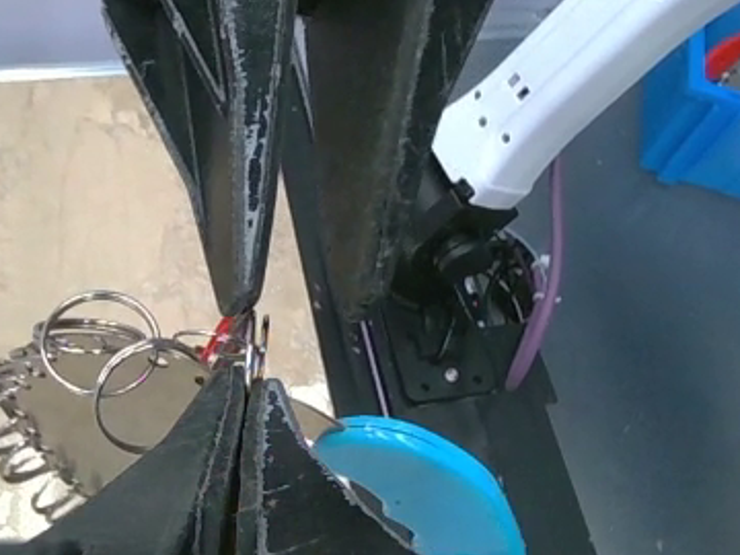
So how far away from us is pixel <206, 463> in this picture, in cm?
9.7
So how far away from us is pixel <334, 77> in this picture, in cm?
17.2
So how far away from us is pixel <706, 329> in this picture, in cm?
66.5
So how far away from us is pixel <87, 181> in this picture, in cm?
62.5
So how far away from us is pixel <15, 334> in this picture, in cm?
54.8
